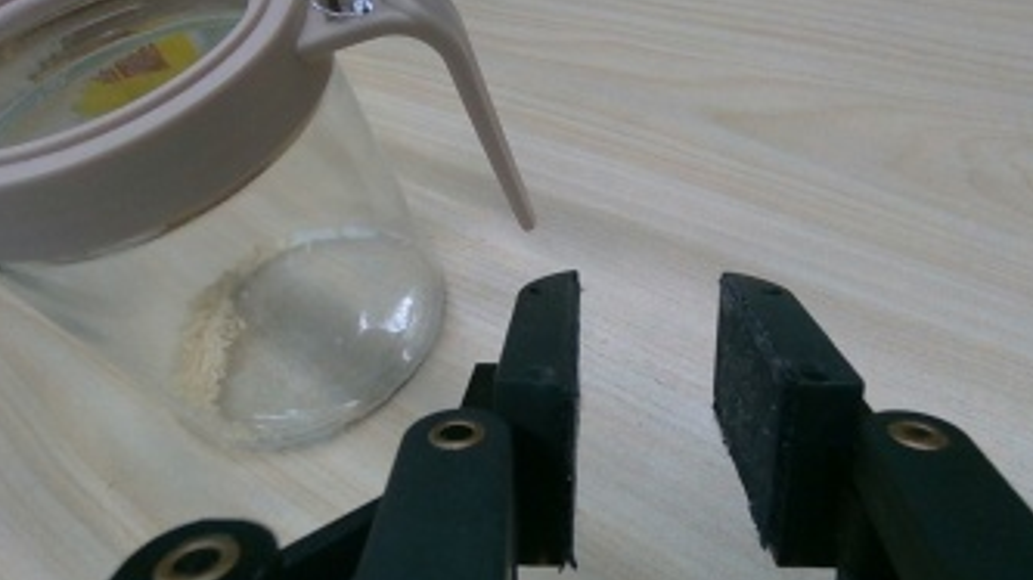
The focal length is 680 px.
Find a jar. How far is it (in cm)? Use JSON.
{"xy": [165, 184], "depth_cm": 10.7}
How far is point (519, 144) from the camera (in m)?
0.234
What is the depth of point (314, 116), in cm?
12.8
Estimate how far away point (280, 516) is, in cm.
16.1
